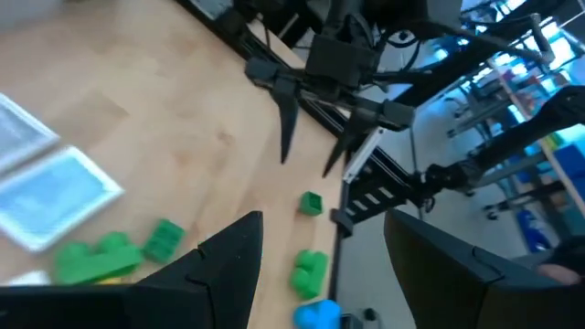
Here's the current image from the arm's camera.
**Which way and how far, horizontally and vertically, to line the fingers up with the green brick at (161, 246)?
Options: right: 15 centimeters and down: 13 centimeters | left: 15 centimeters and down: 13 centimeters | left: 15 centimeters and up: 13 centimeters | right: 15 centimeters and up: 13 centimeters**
left: 15 centimeters and down: 13 centimeters

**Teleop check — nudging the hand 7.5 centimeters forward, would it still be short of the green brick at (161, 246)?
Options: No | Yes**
Yes

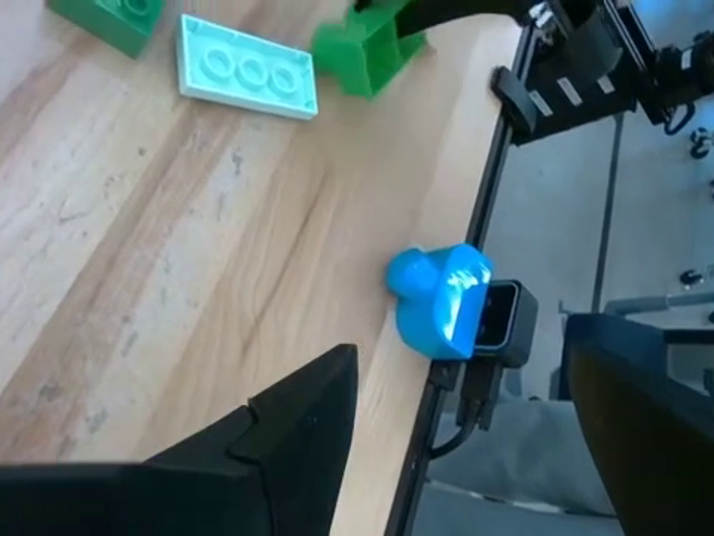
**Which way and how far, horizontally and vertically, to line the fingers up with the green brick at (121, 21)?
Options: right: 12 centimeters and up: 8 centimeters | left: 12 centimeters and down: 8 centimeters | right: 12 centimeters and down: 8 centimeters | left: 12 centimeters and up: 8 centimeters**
left: 12 centimeters and up: 8 centimeters

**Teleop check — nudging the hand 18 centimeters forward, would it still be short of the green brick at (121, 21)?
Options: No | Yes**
No

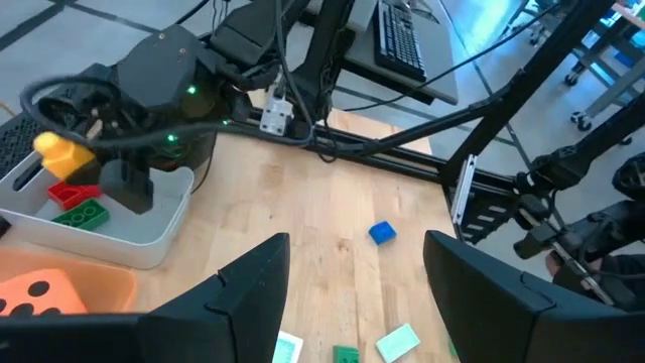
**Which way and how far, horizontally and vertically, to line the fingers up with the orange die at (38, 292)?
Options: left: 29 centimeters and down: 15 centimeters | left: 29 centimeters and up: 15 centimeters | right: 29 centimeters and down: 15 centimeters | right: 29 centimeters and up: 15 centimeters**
left: 29 centimeters and down: 15 centimeters

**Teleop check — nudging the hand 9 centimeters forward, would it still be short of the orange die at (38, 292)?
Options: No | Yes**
Yes

